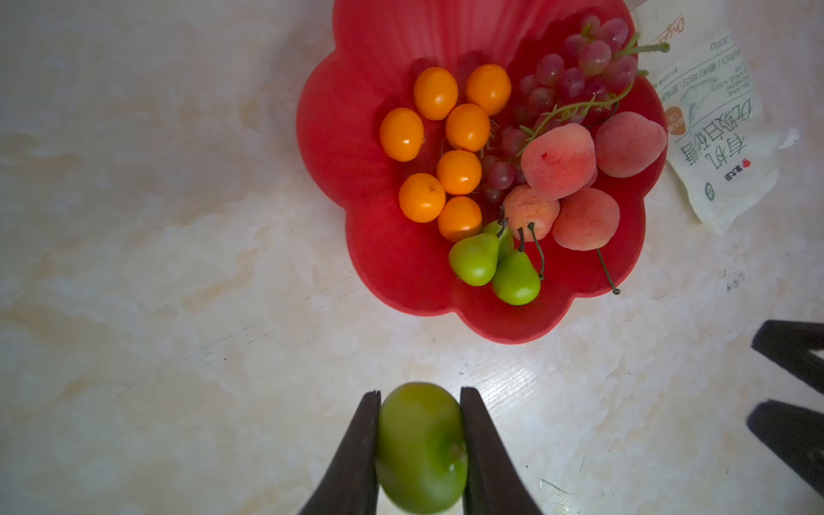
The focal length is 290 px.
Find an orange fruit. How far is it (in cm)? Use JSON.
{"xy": [436, 84], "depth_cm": 19.9}
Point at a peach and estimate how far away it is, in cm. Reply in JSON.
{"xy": [631, 140], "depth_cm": 19.1}
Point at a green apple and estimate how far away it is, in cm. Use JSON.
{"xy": [422, 447], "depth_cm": 7.8}
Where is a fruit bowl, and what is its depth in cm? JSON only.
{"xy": [396, 38], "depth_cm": 19.3}
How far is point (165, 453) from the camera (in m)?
0.193
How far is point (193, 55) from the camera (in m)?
0.196
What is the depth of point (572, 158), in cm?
17.0
